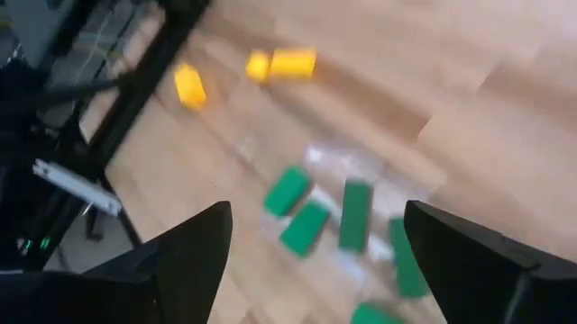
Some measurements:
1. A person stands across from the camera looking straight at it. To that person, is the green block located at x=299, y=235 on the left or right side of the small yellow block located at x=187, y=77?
Left
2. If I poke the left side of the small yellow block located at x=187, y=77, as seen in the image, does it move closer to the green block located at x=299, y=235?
Yes
